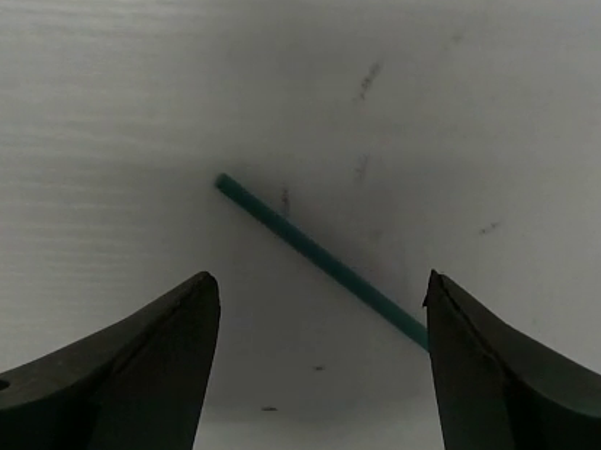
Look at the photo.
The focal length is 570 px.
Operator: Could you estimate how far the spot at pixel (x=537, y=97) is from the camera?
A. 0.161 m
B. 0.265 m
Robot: A
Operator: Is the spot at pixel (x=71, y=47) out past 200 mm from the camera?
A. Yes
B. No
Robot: B
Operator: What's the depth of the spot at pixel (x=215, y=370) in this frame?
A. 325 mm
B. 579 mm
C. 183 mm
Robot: C
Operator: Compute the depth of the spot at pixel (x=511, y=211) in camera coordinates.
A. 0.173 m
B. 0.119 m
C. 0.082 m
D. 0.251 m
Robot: A
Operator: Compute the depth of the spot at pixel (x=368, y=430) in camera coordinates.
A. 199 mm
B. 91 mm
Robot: A
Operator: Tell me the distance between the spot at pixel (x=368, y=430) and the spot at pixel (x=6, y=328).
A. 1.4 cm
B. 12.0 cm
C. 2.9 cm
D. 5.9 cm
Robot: B
